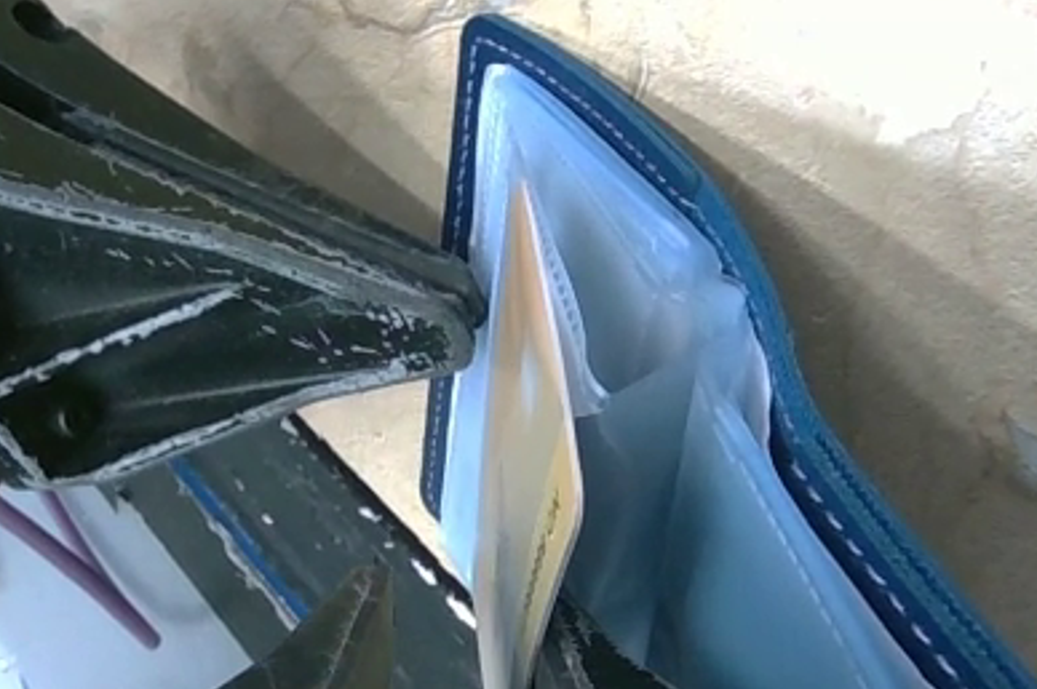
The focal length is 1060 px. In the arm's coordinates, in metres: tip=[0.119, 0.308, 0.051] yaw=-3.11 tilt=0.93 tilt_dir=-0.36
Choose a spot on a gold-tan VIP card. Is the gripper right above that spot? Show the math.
Gold-tan VIP card: at (533, 487)
Going straight down, the gripper lands at: (638, 492)
Gap right in the picture: about 0.008 m (measured parallel to the ground, though from here the point appears left of the landing spot)
Gap up in the picture: about 0.019 m
Picture right, in the arm's axes = (cos(yaw), sin(yaw)) = (cos(-3.11), sin(-3.11)) = (-1.000, -0.032)
Picture up, in the arm's axes = (-sin(yaw), cos(yaw)) = (0.032, -1.000)
Move = gap right * picture right + gap up * picture up = 0.008 * (-1.000, -0.032) + 0.019 * (0.032, -1.000) = (-0.007, -0.019) m
New position = tip + move = (0.119, 0.308) + (-0.007, -0.019) = (0.112, 0.289) m
Length of the move = sqrt((-0.007)^2 + (-0.019)^2) = 0.02025 m
Lined up (within 0.02 m)? 0.02025 >= 0.02, so no
